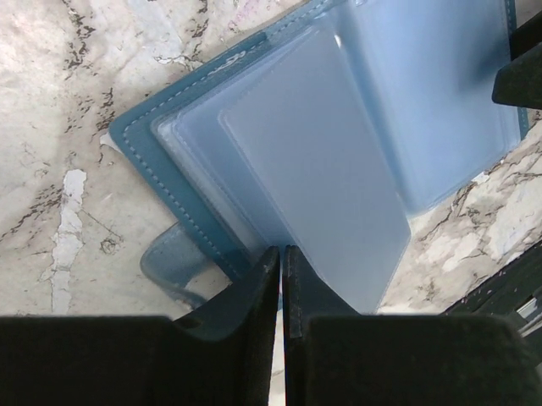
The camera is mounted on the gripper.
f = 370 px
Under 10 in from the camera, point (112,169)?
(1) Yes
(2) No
(1)

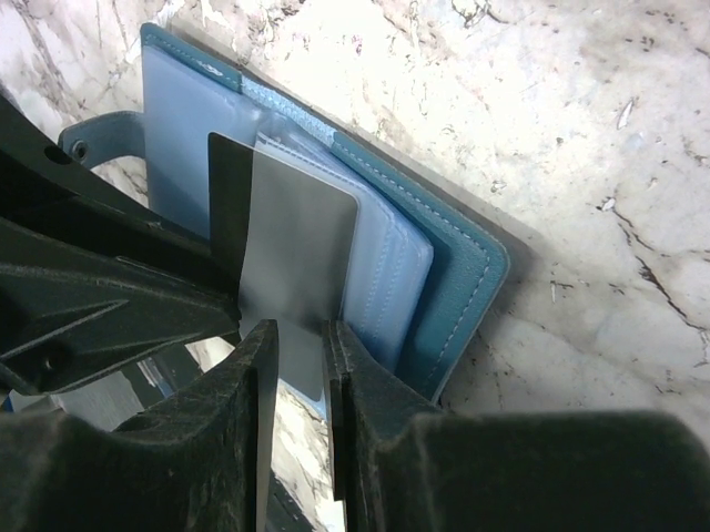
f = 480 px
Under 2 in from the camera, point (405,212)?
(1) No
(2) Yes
(1)

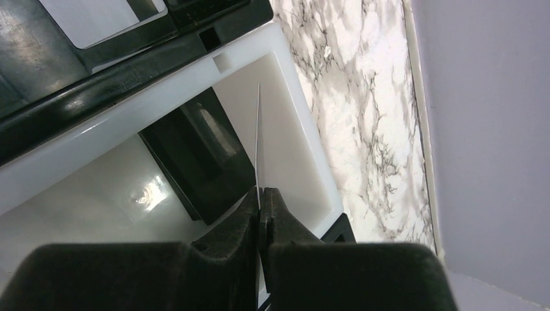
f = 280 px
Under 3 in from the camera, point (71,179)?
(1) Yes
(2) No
(2)

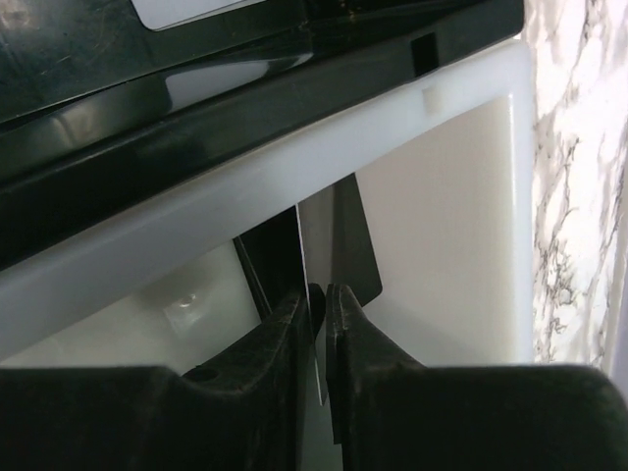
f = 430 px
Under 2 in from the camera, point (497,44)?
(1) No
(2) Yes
(1)

